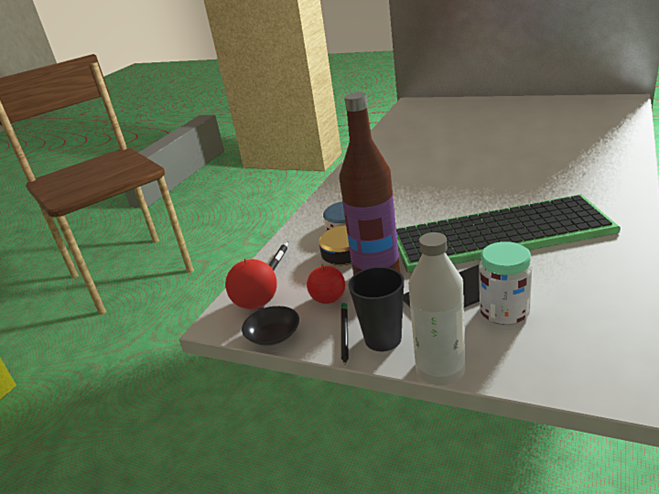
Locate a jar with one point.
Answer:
(505, 283)

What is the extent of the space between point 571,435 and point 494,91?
943mm

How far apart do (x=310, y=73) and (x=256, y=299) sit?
86.20 inches

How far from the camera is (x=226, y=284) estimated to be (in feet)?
2.901

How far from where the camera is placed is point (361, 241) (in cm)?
85.9

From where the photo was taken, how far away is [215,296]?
2.216 metres

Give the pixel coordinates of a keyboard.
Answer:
[512,227]

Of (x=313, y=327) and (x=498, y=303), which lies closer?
(x=498, y=303)

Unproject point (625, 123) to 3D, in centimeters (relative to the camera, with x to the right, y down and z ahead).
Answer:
(68.4, -28.4, 132.4)

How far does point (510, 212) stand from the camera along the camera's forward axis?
1.019m

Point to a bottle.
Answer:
[367,194]

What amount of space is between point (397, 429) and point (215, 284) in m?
1.048

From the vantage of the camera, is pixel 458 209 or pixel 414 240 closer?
pixel 414 240

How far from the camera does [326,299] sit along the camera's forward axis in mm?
868

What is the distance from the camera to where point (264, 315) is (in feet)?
2.847

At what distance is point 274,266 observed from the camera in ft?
3.251

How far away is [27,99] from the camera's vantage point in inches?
85.62

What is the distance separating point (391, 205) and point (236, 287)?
0.863 feet

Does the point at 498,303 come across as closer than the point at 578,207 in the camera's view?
Yes

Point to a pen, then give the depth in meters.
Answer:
[344, 332], 0.810 meters

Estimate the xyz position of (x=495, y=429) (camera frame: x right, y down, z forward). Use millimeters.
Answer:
(434, 478, 1491)
